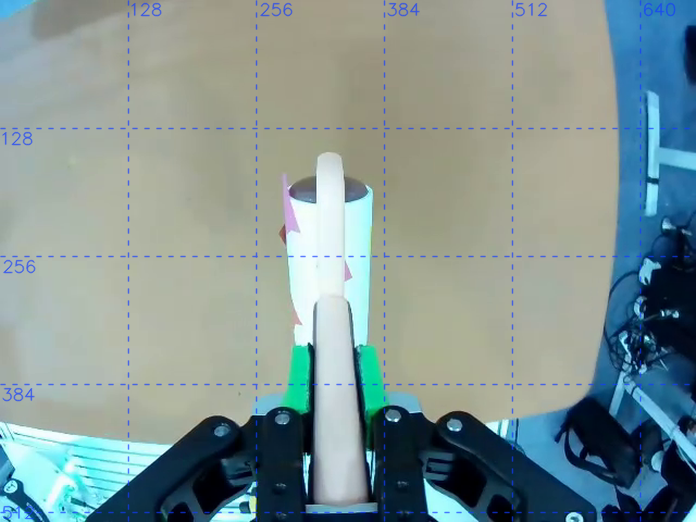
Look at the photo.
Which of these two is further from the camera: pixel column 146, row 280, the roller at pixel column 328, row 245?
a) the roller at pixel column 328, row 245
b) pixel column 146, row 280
b) pixel column 146, row 280
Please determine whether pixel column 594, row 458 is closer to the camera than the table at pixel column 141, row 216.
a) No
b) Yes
a) No
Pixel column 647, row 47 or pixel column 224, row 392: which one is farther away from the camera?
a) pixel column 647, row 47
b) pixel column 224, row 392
a) pixel column 647, row 47
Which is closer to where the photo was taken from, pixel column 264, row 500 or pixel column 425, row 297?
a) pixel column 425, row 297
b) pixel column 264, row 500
b) pixel column 264, row 500
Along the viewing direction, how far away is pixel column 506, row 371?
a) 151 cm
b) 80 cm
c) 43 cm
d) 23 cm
c) 43 cm
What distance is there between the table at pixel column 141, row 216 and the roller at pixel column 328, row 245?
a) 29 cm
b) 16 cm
a) 29 cm
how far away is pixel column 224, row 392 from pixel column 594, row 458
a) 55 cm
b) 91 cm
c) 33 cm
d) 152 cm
d) 152 cm
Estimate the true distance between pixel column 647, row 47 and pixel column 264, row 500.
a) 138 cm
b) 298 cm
a) 138 cm
